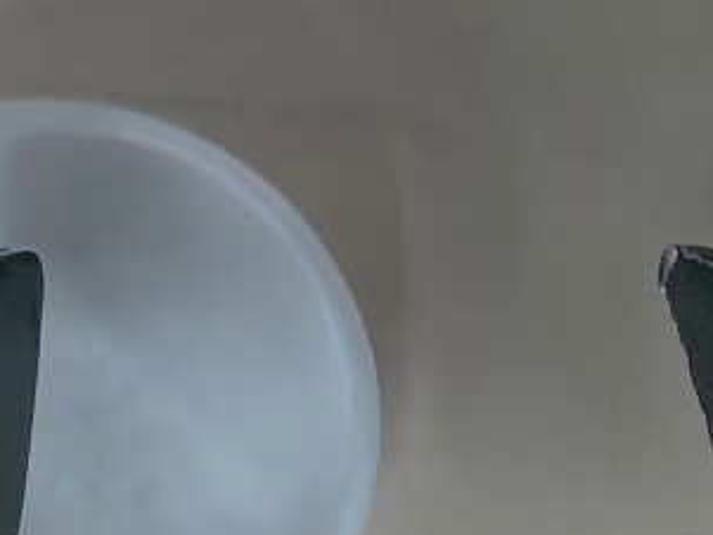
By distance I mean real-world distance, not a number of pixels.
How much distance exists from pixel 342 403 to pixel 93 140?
0.133 feet

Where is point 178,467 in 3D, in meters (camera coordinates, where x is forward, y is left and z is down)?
(0.106, 0.020, 0.023)

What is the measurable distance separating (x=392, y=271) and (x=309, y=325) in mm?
12

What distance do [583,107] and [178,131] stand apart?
0.156 feet

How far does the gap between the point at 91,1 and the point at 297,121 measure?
0.091ft

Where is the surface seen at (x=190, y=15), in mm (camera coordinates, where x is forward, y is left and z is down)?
(104, 19, -29)

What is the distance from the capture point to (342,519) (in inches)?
4.14

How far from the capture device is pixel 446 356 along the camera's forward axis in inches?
4.28

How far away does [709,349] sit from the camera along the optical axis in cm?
9.5

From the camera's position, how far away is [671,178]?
0.11 meters

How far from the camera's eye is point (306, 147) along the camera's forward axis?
0.11 m

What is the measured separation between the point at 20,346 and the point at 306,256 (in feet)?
0.11

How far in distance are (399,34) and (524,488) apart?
0.05 metres

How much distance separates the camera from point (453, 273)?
10.9cm

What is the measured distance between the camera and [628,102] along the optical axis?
4.37 inches

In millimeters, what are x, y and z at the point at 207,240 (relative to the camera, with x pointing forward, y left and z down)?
(103, 17, -3)

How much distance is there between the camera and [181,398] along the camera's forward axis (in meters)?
0.10

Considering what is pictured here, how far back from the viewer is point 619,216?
11.1 cm
